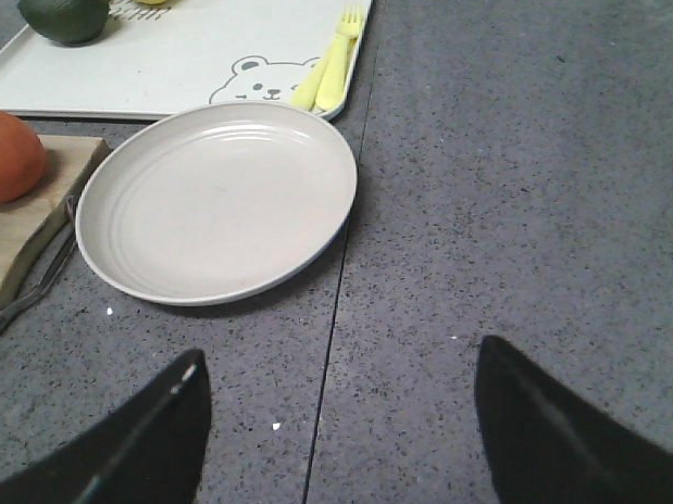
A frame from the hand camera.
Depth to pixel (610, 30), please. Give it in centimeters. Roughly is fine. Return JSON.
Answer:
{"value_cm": 50}
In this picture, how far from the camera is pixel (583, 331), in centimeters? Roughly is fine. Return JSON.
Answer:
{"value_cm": 31}
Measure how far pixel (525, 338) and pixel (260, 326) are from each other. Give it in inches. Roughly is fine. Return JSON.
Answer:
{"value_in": 6}
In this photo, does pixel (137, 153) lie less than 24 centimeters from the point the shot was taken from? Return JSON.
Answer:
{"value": false}
